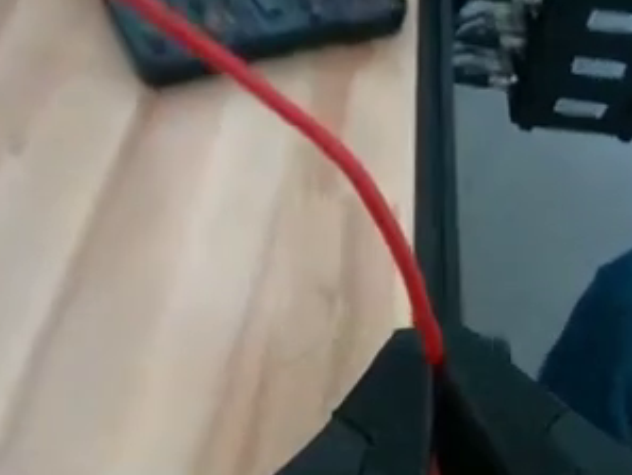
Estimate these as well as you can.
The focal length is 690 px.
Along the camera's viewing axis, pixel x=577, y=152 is 143 centimetres out.
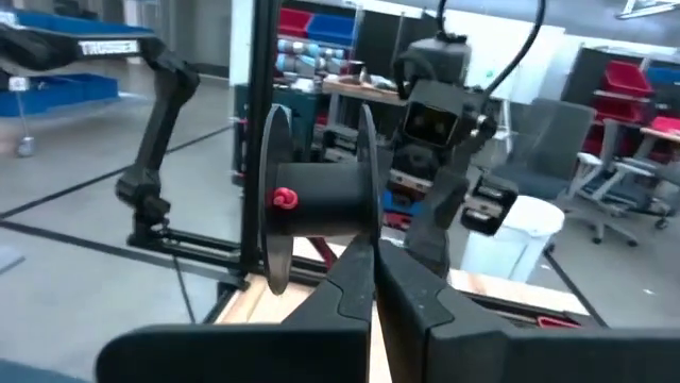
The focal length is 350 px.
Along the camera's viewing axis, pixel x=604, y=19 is 444 centimetres out.
